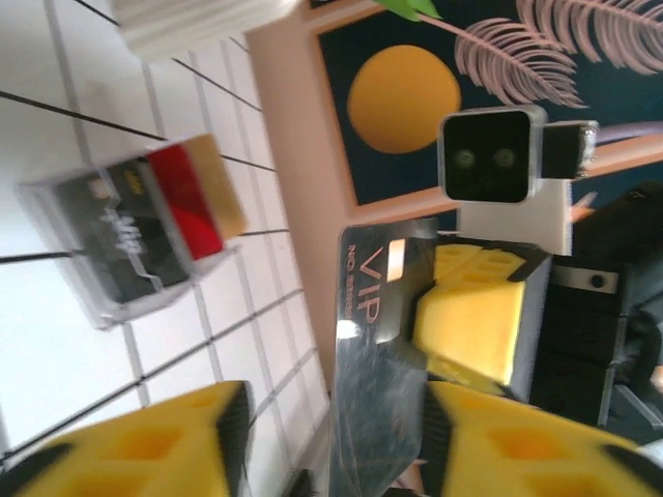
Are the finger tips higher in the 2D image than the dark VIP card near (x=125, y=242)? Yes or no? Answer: no
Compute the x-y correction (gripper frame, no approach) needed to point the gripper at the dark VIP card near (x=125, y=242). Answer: left: 138 millimetres; down: 44 millimetres
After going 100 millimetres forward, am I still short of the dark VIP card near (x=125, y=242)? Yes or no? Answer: yes
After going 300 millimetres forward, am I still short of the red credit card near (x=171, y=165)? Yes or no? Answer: no
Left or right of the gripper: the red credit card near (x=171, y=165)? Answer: left
